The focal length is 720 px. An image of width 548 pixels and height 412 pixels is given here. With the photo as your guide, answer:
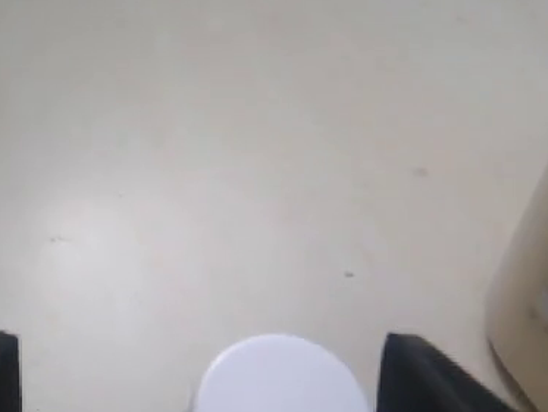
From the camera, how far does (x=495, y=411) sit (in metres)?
0.095

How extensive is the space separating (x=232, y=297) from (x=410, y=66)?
0.716 ft

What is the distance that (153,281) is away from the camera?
1.156 feet

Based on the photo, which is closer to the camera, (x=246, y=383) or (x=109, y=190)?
(x=246, y=383)

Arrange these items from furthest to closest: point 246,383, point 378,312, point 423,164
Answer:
point 423,164 → point 378,312 → point 246,383

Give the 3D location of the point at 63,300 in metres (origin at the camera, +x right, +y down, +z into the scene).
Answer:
(-0.100, 0.045, 0.340)

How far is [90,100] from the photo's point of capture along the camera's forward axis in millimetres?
432

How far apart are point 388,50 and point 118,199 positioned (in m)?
0.218

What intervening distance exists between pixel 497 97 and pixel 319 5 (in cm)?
14.0

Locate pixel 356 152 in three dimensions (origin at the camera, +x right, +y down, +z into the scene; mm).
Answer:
(47, -31, 426)

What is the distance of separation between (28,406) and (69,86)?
210mm

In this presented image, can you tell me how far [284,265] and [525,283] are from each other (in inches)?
4.49

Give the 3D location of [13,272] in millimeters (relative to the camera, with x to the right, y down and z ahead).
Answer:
(-127, 33, 347)

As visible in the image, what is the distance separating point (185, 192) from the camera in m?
0.392

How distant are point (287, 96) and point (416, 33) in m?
0.117

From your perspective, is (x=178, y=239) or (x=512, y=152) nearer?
(x=178, y=239)

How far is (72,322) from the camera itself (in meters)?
0.333

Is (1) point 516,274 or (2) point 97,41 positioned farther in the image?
(2) point 97,41

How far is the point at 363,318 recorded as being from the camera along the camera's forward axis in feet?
1.159

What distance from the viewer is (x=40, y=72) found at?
0.444 m

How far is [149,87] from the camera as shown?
44.5 centimetres

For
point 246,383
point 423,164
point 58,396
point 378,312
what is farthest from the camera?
point 423,164

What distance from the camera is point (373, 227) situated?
39.1 centimetres
